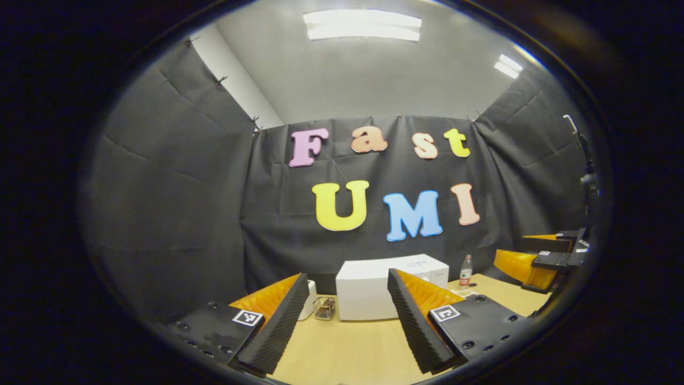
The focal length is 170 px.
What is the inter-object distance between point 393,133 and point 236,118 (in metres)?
1.194

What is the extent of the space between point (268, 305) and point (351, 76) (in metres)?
2.665

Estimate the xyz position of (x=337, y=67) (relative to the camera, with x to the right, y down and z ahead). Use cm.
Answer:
(-6.9, -198.8, 169.8)

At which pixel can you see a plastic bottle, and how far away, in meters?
(466, 270), 0.615 meters

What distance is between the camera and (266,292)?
9.8cm

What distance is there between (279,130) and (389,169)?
3.067ft

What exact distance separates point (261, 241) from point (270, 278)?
0.270m

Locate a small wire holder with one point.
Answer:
[324, 308]

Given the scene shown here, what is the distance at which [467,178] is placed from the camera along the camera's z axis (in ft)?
3.303

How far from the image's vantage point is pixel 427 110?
7.519ft

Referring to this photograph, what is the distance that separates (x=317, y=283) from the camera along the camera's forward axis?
0.856m

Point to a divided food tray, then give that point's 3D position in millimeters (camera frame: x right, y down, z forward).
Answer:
(464,293), at (606, 552, 549)

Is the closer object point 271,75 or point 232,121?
point 232,121

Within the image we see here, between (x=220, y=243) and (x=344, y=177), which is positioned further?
(x=344, y=177)

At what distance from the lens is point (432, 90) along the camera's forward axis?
72.49 inches

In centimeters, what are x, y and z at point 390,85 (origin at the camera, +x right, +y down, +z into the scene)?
(70.7, -182.2, 194.1)

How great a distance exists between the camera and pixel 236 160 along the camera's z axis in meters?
0.989

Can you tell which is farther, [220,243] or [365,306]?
[220,243]

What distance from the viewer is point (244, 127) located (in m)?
1.089

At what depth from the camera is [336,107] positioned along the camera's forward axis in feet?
7.921
